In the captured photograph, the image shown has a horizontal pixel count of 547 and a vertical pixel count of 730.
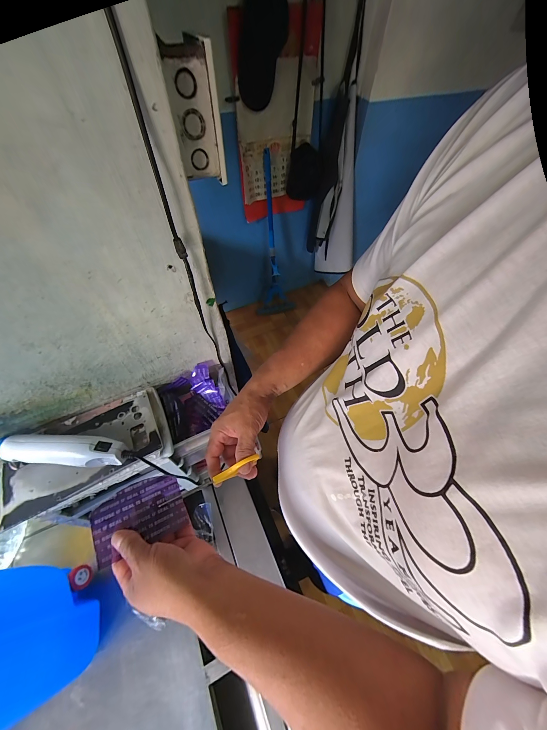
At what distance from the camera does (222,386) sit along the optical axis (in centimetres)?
51.5

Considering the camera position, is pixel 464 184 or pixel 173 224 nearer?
pixel 464 184

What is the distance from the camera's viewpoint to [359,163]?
1.283 m

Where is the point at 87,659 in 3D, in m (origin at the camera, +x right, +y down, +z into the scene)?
(-0.318, 0.504, 0.441)

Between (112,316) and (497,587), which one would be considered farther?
(112,316)

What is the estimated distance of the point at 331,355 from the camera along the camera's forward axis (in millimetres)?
399

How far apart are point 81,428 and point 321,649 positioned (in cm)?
46.6

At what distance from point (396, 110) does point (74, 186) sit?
1.557 m

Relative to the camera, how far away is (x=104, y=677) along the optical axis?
45.5 cm

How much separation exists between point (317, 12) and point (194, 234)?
126.9 centimetres

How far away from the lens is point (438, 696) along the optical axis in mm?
191

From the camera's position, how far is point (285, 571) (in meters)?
0.972

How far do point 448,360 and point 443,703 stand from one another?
0.249m

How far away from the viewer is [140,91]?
0.222 metres

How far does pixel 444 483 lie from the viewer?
0.154 meters

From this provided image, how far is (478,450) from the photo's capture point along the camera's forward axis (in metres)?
0.144

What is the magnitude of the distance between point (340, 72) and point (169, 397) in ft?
4.687

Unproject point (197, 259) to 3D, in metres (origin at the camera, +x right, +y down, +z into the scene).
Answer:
(-0.106, -0.146, 0.358)

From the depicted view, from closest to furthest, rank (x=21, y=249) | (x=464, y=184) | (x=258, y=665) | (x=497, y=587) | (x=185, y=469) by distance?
(x=497, y=587) < (x=464, y=184) < (x=258, y=665) < (x=21, y=249) < (x=185, y=469)

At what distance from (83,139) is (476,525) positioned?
41.0cm

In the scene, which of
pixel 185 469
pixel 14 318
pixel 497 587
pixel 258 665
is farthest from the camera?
pixel 185 469

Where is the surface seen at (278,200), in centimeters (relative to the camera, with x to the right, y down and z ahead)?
(2.6, -83.7, 131.3)

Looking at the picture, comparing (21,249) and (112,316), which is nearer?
(21,249)
